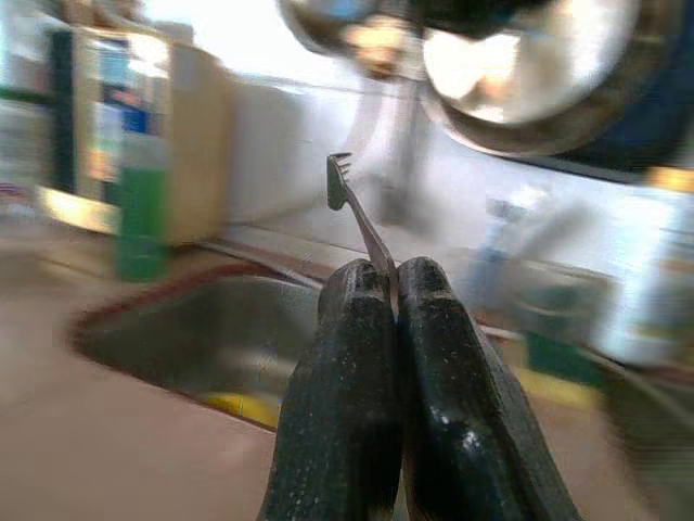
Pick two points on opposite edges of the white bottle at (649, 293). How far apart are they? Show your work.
Actual span ≈ 21.9 cm
Edge pixels: (637, 365), (672, 169)
Span in pixels = √((672 − 637)² + (365 − 169)²) = 199 px
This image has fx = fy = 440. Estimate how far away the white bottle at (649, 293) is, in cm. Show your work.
Distance from the camera = focal length × actual span / span in pixels = 440 × 21.9 / 199 = 48.4 cm
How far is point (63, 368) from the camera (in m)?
0.330
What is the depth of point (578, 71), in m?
0.456
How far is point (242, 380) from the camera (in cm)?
61.9
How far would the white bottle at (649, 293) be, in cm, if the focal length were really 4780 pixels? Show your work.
Distance from the camera = focal length × actual span / span in pixels = 4780 × 21.9 / 199 = 526.0 cm
